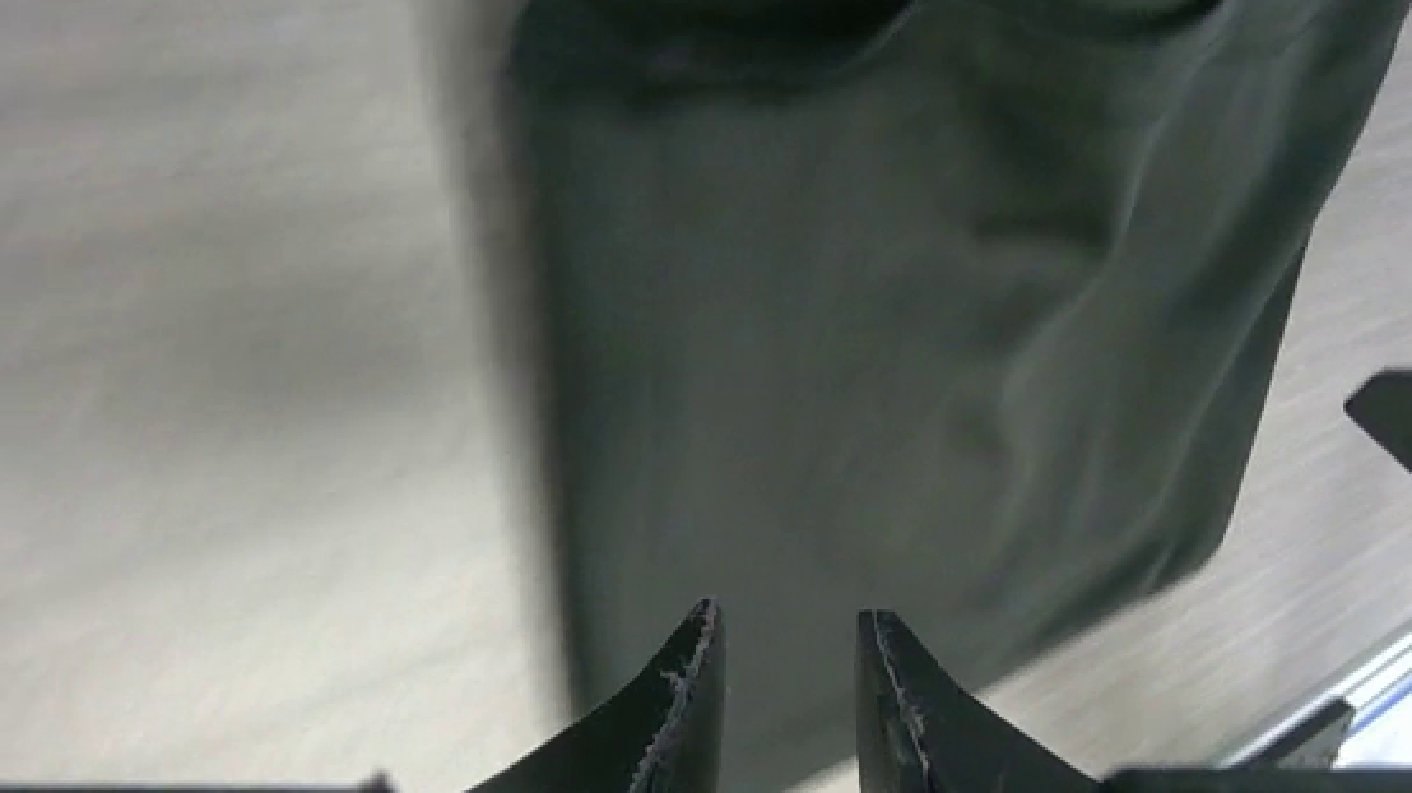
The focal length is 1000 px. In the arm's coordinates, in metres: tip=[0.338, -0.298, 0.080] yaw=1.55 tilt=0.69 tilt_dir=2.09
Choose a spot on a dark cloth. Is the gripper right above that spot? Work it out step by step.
Dark cloth: at (936, 184)
Where the gripper would land: (612, 455)
Error right in the picture ≈ 0.074 m
Error up in the picture ≈ 0.042 m
Picture right, in the arm's axes = (cos(yaw), sin(yaw)) = (cos(1.55), sin(1.55)) = (0.021, 1.000)
Picture up, in the arm's axes = (-sin(yaw), cos(yaw)) = (-1.000, 0.021)
Move = error right × picture right + error up × picture up = 0.074 × (0.021, 1.000) + 0.042 × (-1.000, 0.021) = (-0.040, 0.075) m
New position = tip + move = (0.338, -0.298) + (-0.040, 0.075) = (0.298, -0.223) m
Distance to move = √((-0.040)² + 0.075²) = 0.085 m
Lined up (within 0.02 m)? 0.085 ≥ 0.02, so no
